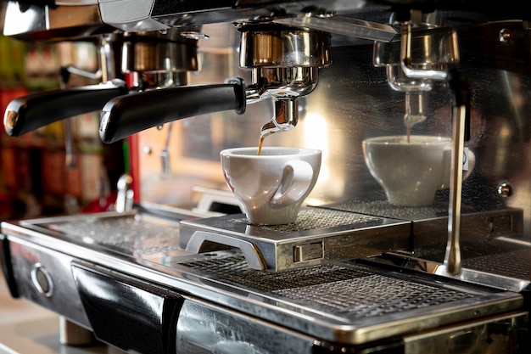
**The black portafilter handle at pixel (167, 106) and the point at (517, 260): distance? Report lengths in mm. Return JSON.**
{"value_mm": 301}

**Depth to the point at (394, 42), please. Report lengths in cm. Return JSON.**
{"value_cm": 103.4}

